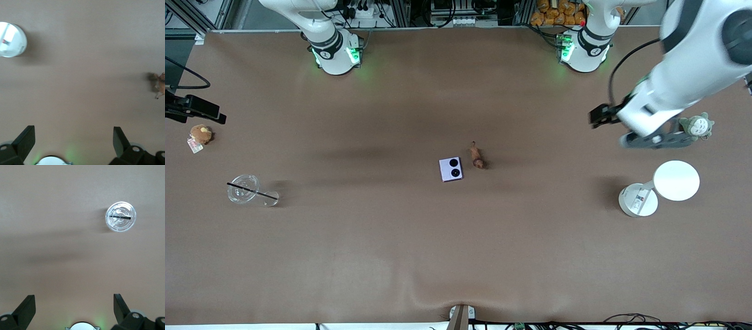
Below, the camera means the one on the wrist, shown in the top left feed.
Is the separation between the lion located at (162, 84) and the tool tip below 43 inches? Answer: yep
